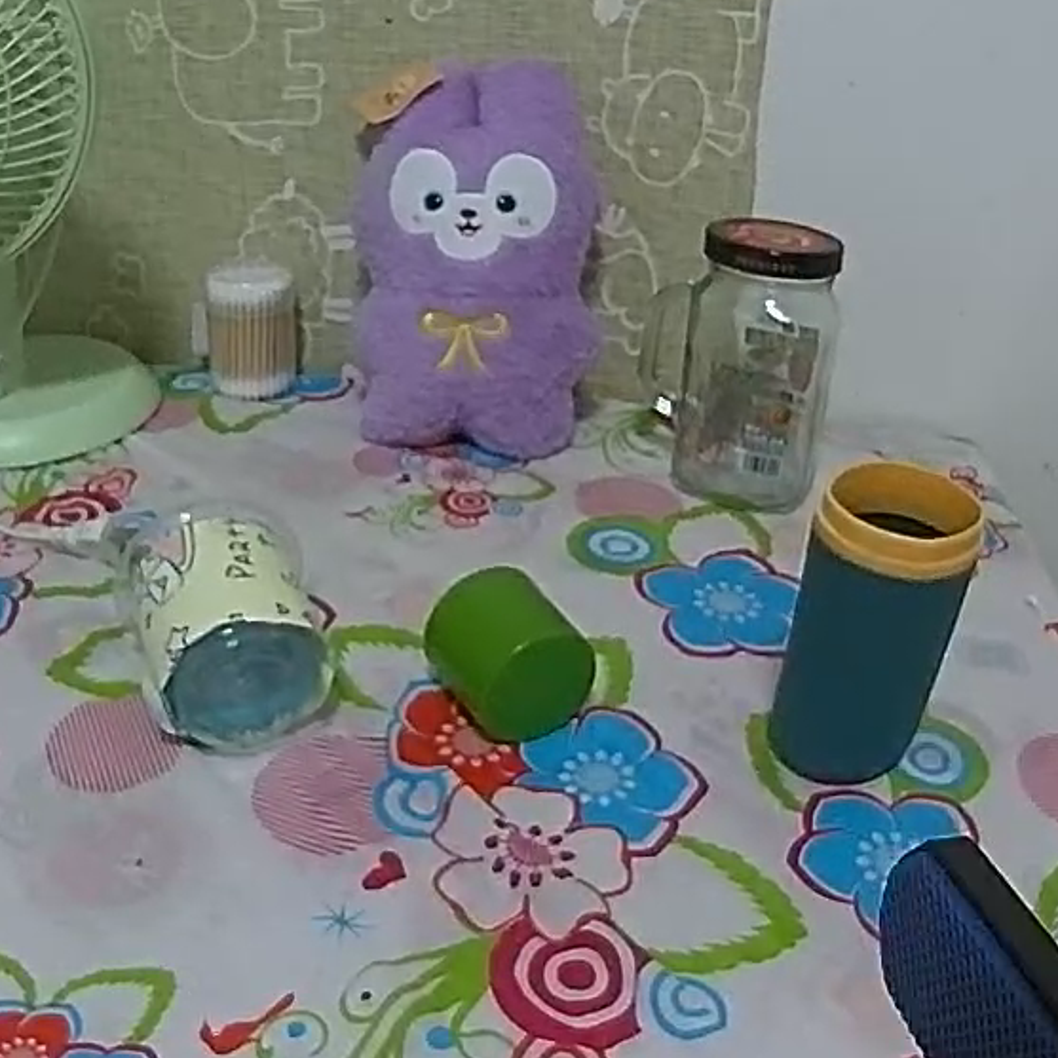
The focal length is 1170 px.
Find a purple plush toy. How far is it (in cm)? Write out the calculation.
Pixel: (481, 196)
Opposite edges: (361, 259), (584, 259)
Size in the image = 584 - 361 = 223 px
True size: about 12.3 cm
Depth = focal length * true size / size in the image = 1170 * 12.3 / 223 = 64.5 cm
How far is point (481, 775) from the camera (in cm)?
41.6
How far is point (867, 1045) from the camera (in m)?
0.30
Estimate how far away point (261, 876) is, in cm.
36.7
